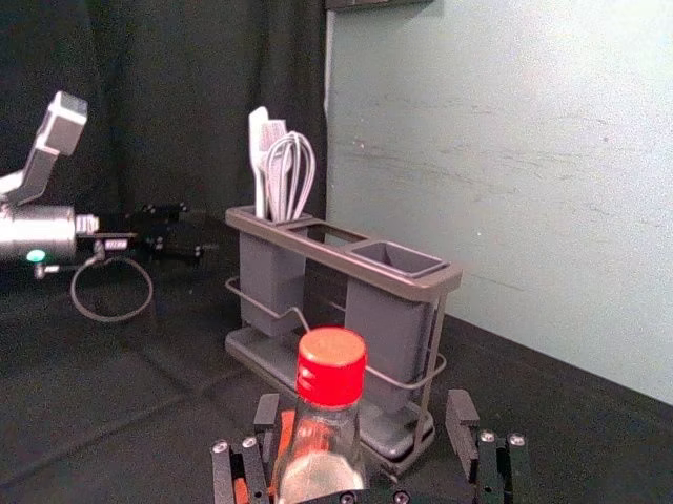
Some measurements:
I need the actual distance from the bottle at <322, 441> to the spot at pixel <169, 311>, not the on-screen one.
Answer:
0.414 metres
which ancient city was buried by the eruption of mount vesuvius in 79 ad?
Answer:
pompeii
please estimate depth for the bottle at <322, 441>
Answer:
0.175 metres
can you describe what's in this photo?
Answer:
a clear bottle with a red top sits between gripper fingers in front of a grey holder with kitchen utensils, with a robot arm off to the left and a black cloth covering the surface.
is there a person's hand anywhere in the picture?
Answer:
no, there isn't
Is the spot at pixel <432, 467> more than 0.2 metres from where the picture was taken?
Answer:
yes
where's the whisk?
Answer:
the whisk is in the left compartment of the grey utensil holder.
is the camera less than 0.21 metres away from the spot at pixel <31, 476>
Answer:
no
